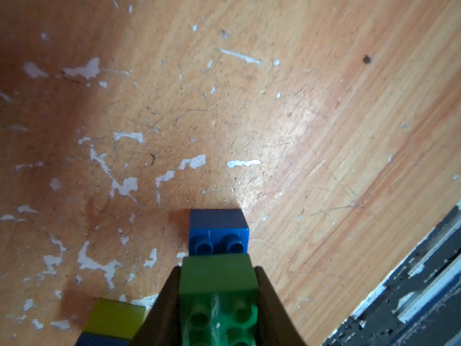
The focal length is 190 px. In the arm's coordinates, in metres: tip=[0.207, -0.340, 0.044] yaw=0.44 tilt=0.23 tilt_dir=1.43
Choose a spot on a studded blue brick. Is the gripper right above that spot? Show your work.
Studded blue brick: at (219, 229)
Spot straight below the gripper: (218, 277)
Offset right in the picture ≈ 0.002 m
Offset up in the picture ≈ 0.019 m
Picture right, in the arm's axes = (cos(yaw), sin(yaw)) = (cos(0.44), sin(0.44)) = (0.905, 0.426)
Picture up, in the arm's axes = (-sin(yaw), cos(yaw)) = (-0.426, 0.905)
Move = offset right * picture right + offset up * picture up = 0.002 * (0.905, 0.426) + 0.019 * (-0.426, 0.905) = (-0.006, 0.018) m
New position = tip + move = (0.207, -0.340) + (-0.006, 0.018) = (0.201, -0.322) m
Distance to move = sqrt((-0.006)^2 + 0.018^2) = 0.019 m
Lined up (within 0.02 m)? 0.019 < 0.02, so yes
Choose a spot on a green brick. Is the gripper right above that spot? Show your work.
Green brick: at (219, 287)
Spot straight below the gripper: (218, 277)
Offset right in the picture ≈ -0.002 m
Offset up in the picture ≈ 0.011 m (as if seen from straight overhead; perspective puts the point's pixel below the landing spot)
Picture right, in the arm's axes = (cos(yaw), sin(yaw)) = (cos(0.44), sin(0.44)) = (0.905, 0.426)
Picture up, in the arm's axes = (-sin(yaw), cos(yaw)) = (-0.426, 0.905)
Move = offset right * picture right + offset up * picture up = -0.002 * (0.905, 0.426) + 0.011 * (-0.426, 0.905) = (-0.006, 0.009) m
New position = tip + move = (0.207, -0.340) + (-0.006, 0.009) = (0.201, -0.331) m
Distance to move = sqrt((-0.006)^2 + 0.009^2) = 0.011 m
Lined up (within 0.02 m)? 0.011 < 0.02, so yes
